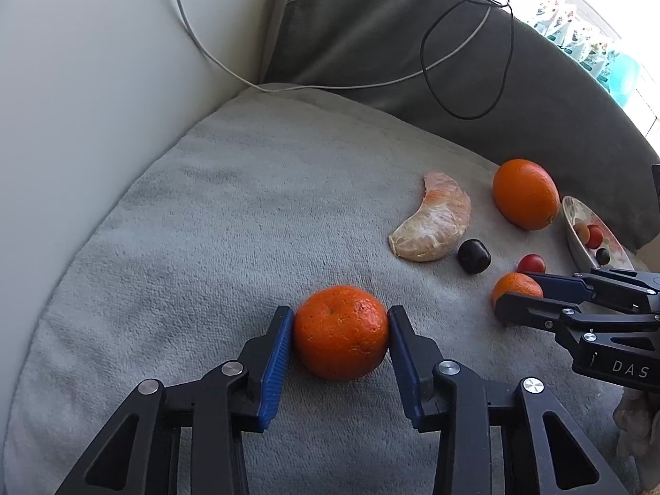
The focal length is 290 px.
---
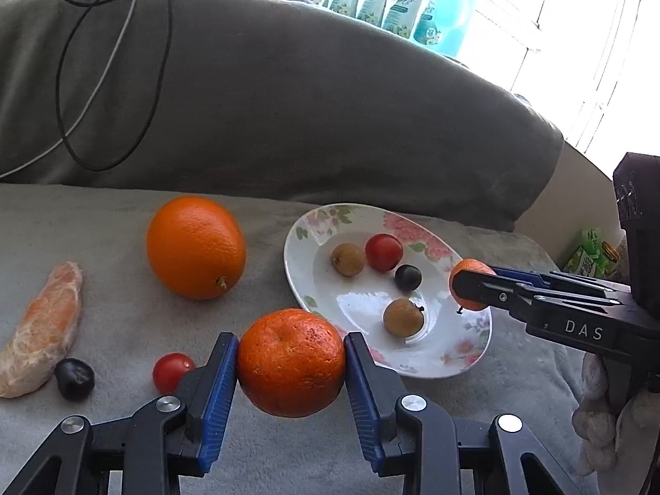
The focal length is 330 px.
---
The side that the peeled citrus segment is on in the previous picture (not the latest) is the right.
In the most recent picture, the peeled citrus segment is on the left.
